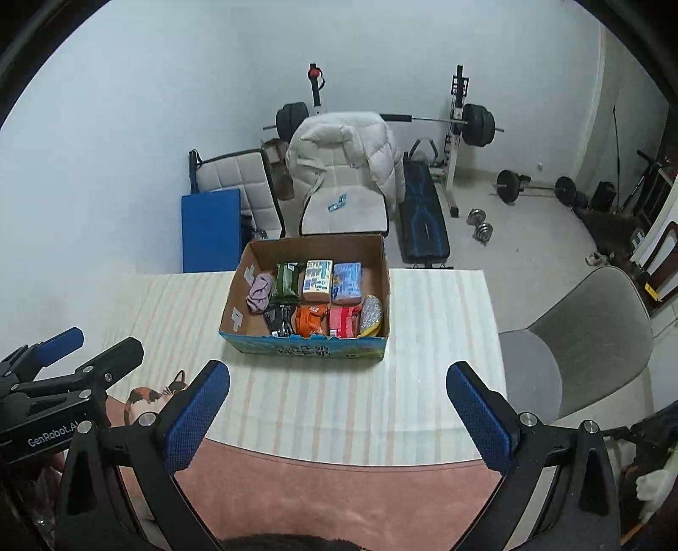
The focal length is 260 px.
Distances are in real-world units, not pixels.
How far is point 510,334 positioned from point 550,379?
0.239 meters

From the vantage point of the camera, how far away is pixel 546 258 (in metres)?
1.434

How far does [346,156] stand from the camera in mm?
1226

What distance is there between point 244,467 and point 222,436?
0.274ft

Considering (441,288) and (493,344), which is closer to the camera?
(493,344)

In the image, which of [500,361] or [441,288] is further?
[441,288]

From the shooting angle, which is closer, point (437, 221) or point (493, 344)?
point (493, 344)

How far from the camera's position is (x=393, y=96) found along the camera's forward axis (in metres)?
1.491

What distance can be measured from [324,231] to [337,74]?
4.152 feet

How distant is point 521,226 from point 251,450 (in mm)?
2138

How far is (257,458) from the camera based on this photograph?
42.4cm

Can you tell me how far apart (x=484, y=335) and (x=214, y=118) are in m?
1.543

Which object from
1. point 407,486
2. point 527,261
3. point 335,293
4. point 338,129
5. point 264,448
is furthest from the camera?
point 527,261

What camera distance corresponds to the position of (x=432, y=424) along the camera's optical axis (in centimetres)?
43.3

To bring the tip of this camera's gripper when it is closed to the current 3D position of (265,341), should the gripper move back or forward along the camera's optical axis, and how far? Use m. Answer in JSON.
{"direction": "forward", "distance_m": 0.344}

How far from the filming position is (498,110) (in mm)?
1410

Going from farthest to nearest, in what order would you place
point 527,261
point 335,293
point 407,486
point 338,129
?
point 527,261 > point 338,129 > point 335,293 > point 407,486

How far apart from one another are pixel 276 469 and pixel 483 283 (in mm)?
635

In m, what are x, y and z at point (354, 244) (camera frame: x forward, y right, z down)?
(0.591, 0.036, -0.102)

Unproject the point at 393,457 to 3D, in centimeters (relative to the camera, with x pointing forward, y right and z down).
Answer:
(40.7, 10.0, 31.0)

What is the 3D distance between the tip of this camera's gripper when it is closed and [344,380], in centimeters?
40.3

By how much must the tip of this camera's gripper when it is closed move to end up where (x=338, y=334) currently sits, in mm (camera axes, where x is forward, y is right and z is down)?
(384, -1, 51)

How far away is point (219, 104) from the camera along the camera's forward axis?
108.2 centimetres

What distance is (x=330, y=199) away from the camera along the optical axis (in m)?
1.298

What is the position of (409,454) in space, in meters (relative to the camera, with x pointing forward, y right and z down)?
(0.406, 0.131, 0.307)

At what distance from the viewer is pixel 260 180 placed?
1041 millimetres

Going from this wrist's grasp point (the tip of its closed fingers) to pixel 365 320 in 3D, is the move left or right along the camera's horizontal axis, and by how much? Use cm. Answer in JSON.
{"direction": "right", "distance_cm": 5.0}
